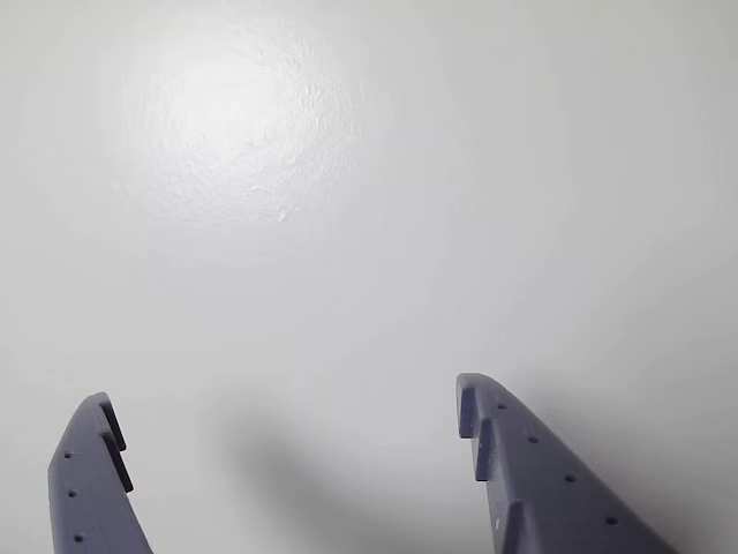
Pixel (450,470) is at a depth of 19 cm.
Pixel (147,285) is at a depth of 19 cm.
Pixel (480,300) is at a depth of 19 cm.
